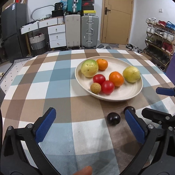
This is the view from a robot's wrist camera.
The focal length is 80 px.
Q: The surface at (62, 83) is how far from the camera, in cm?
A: 21.2 centimetres
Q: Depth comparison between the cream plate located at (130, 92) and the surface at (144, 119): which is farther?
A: the cream plate located at (130, 92)
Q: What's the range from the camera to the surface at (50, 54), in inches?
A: 14.4 inches
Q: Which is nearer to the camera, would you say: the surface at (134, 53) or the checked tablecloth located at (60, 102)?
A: the checked tablecloth located at (60, 102)
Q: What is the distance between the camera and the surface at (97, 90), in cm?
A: 17.9 centimetres
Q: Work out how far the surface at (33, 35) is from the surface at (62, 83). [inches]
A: 75.4 inches
